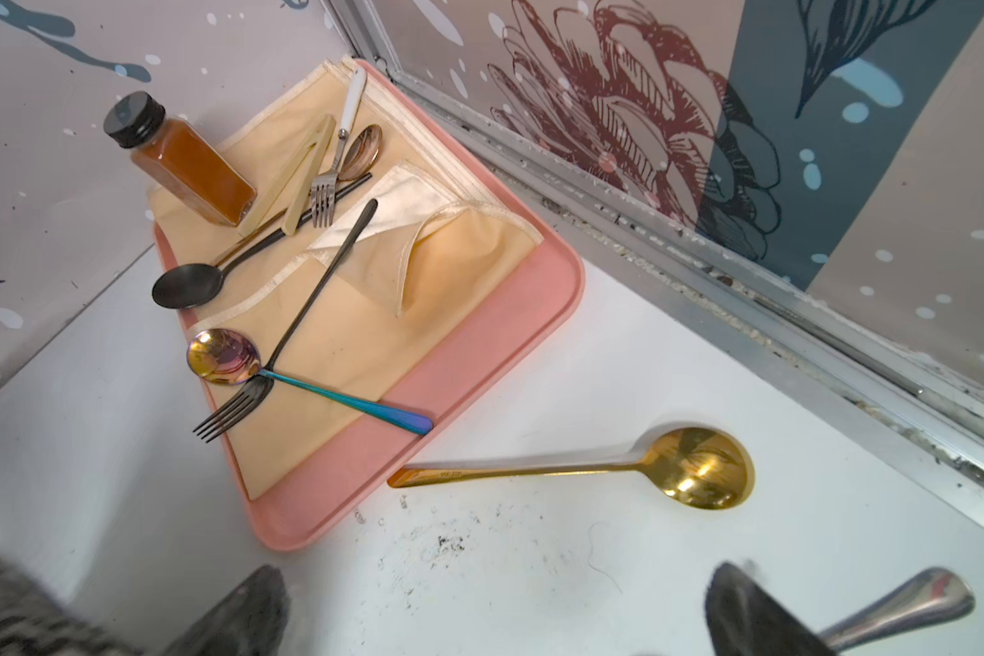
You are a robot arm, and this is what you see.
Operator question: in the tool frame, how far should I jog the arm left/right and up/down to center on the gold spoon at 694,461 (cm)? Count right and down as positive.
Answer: [10.8, 6.6]
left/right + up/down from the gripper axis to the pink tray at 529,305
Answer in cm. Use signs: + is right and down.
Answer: [2.6, 2.1]
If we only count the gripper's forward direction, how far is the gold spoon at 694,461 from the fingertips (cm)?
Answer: 11.5
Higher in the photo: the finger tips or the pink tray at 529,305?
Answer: the pink tray at 529,305
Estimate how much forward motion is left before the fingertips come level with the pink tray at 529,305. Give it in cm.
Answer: 21.0
